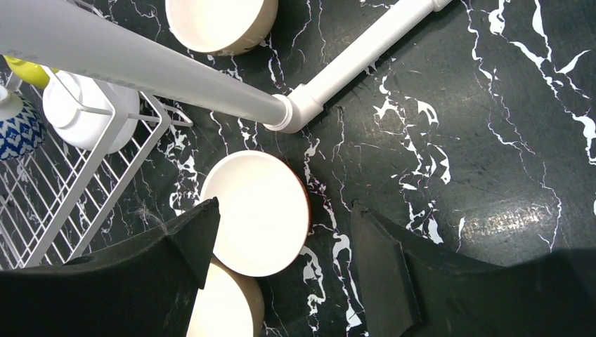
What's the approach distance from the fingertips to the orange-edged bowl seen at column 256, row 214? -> 3.4 in more.
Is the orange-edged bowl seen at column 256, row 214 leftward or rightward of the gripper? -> My answer: left.
